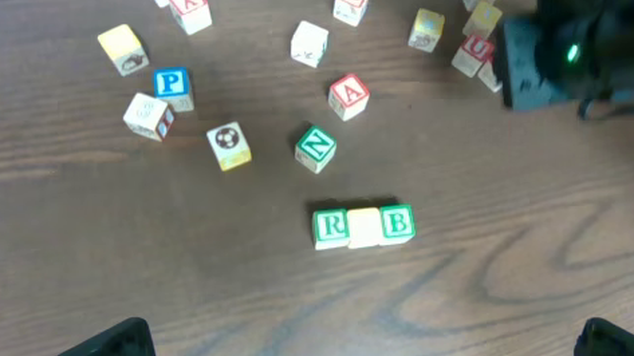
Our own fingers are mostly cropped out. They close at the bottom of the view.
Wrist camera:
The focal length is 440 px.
### What's the move from fingertips to the pale yellow-faced cube seen at (428,28), per gripper axis? (Unit: centimeters)
right: 7.3 cm / up: 2.3 cm / forward: 43.1 cm

### How far away along the pointing direction is the pale yellow cube seen at (365,217) from the gripper fingertips? (Unit: centimeters)
roughly 27.5 cm

### distance left right from fingers to the pale yellow cube seen at (365,217)? (Unit: centimeters)
right: 0.4 cm

